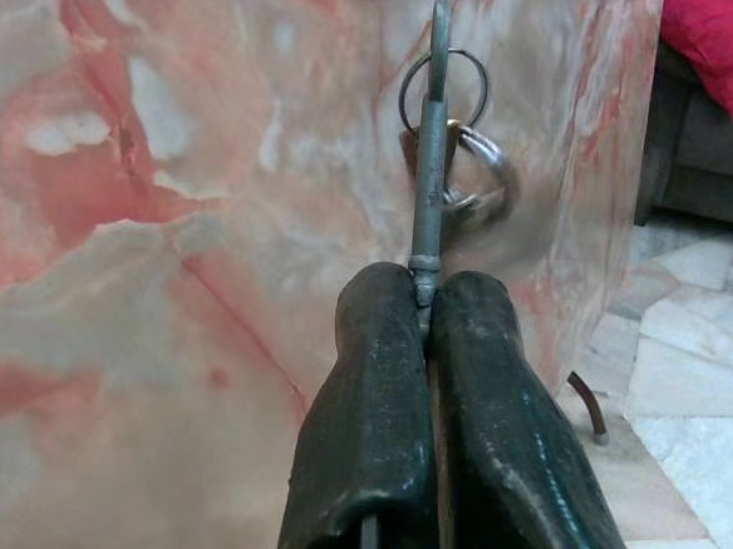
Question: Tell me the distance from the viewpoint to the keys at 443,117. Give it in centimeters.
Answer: 10.9 cm

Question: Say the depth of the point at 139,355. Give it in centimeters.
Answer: 19.7 cm

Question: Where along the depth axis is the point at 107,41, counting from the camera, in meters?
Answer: 0.162 m

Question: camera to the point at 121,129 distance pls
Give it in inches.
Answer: 6.7 in

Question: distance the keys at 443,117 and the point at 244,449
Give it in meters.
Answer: 0.204 m

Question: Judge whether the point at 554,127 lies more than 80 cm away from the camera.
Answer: no

